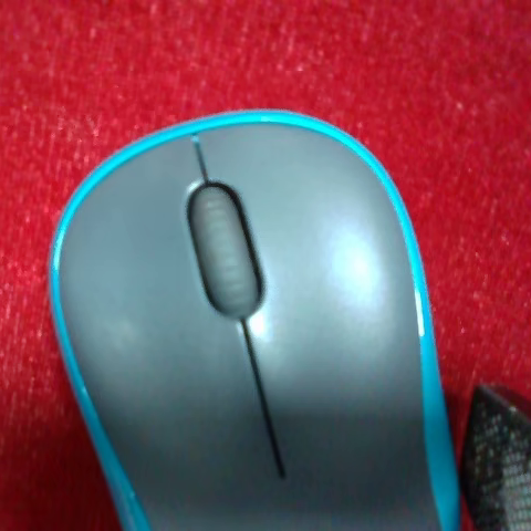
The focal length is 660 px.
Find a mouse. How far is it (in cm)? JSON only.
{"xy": [240, 306], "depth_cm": 10.0}
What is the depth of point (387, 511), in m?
0.102
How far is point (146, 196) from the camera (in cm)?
10.3
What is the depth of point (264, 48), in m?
0.114
